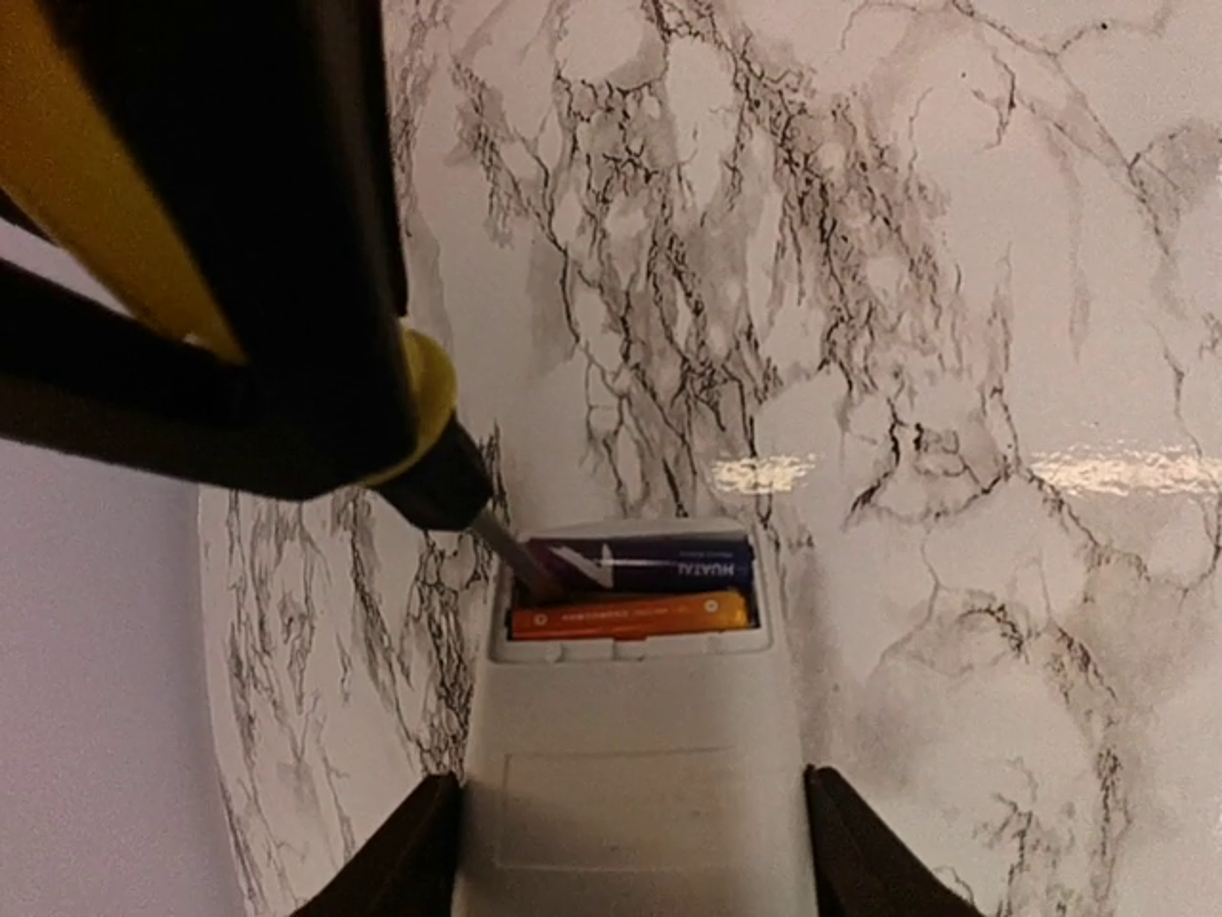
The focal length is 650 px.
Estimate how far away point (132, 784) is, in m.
0.363
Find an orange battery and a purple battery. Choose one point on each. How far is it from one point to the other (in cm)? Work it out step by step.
Orange battery: pixel (634, 619), depth ≈ 10.9 cm
Purple battery: pixel (673, 562), depth ≈ 11.6 cm
Difference across the image ≈ 1.1 cm
Depth difference = 11.6 - 10.9 = 0.7 cm
Straight-line distance = √(difference across the image² + depth difference²) = √(1.1² + 0.7²) = 1.3 cm
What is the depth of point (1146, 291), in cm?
12.1
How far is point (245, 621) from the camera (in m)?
0.361
